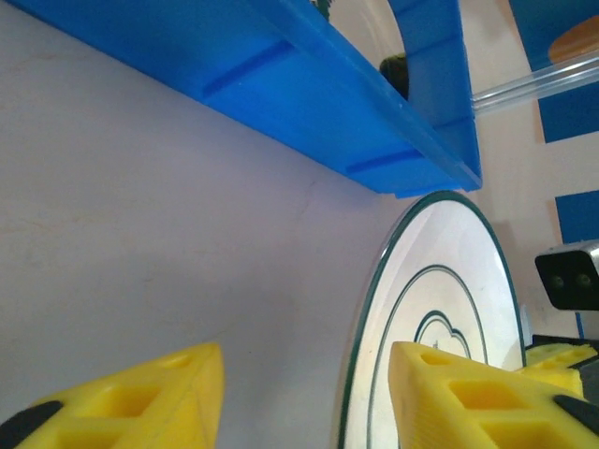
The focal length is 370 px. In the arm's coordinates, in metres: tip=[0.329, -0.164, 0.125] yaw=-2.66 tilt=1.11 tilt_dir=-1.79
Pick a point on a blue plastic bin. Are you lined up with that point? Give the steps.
Blue plastic bin: pixel (267, 63)
Going straight down, the gripper lands at: (108, 352)
Gap right in the picture ≈ 0.022 m
Gap up in the picture ≈ 0.128 m
Picture right, in the arm's axes = (cos(yaw), sin(yaw)) = (cos(-2.66), sin(-2.66)) = (-0.886, -0.463)
Picture up, in the arm's axes = (-sin(yaw), cos(yaw)) = (0.463, -0.886)
Move = gap right × picture right + gap up × picture up = 0.022 × (-0.886, -0.463) + 0.128 × (0.463, -0.886) = (0.040, -0.124) m
Goal = tip + move = (0.329, -0.164) + (0.040, -0.124) = (0.369, -0.288) m
Distance to move = √(0.040² + (-0.124)²) = 0.130 m
Lined up (within 0.02 m)? 0.130 ≥ 0.02, so no
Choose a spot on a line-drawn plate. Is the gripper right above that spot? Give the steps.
Line-drawn plate: pixel (440, 292)
Going straight down, the gripper lands at: (108, 352)
Gap right in the picture ≈ 0.080 m
Gap up in the picture ≈ 0.024 m
Picture right, in the arm's axes = (cos(yaw), sin(yaw)) = (cos(-2.66), sin(-2.66)) = (-0.886, -0.463)
Picture up, in the arm's axes = (-sin(yaw), cos(yaw)) = (0.463, -0.886)
Move = gap right × picture right + gap up × picture up = 0.080 × (-0.886, -0.463) + 0.024 × (0.463, -0.886) = (-0.060, -0.058) m
Goal = tip + move = (0.329, -0.164) + (-0.060, -0.058) = (0.269, -0.222) m
Distance to move = √((-0.060)² + (-0.058)²) = 0.083 m
Lined up (within 0.02 m)? 0.083 ≥ 0.02, so no
